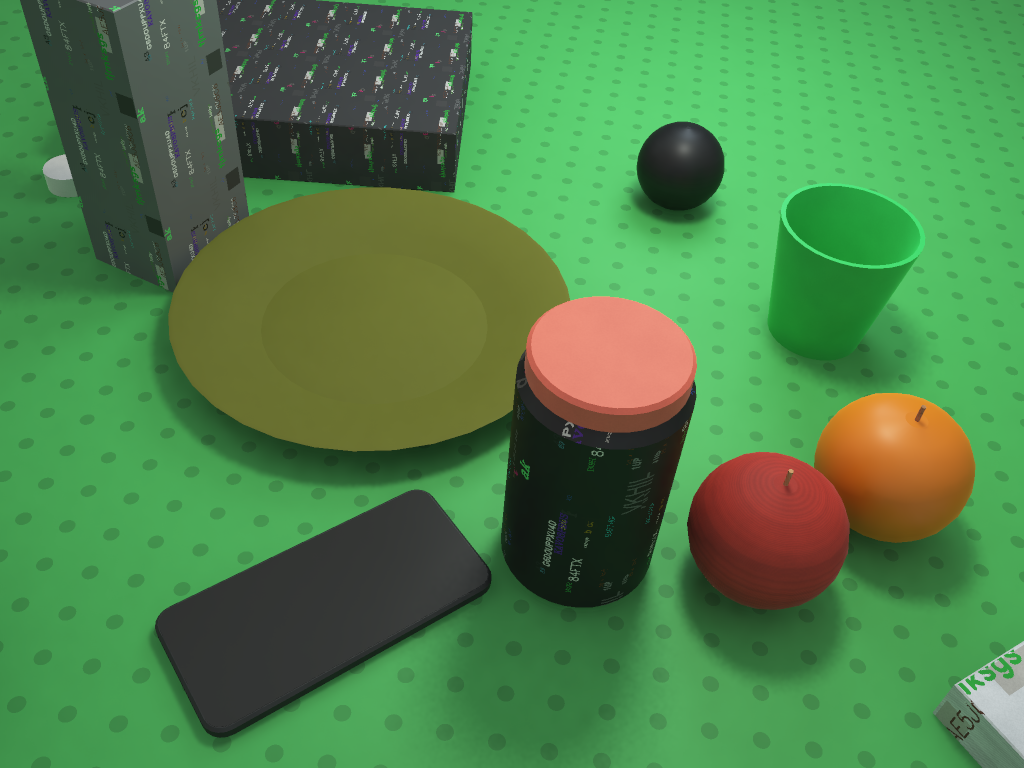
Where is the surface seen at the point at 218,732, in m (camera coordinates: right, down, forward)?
(-0.134, 0.159, 0.450)

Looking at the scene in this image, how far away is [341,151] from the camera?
75.0 cm

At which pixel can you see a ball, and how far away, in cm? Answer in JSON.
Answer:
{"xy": [680, 166], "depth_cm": 72.7}

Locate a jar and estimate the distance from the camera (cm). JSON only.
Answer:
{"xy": [594, 447], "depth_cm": 42.2}

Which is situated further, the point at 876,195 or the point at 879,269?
the point at 876,195

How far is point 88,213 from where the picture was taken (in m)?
0.658

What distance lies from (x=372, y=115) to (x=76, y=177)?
0.714 ft

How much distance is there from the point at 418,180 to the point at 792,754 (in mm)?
491

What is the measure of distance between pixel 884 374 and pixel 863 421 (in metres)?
0.146

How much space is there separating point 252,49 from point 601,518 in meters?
0.547

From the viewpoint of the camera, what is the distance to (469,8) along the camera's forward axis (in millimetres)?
1003

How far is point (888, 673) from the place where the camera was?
50.1cm

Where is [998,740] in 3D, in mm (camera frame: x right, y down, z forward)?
(223, 163, 453)

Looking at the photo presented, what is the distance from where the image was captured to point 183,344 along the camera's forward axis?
23.81 inches

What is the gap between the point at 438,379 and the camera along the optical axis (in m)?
0.622

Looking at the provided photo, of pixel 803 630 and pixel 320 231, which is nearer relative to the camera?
pixel 803 630

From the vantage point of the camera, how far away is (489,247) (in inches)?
27.69

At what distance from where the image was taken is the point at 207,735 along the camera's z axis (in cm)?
45.6

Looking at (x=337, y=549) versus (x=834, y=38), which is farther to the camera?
(x=834, y=38)
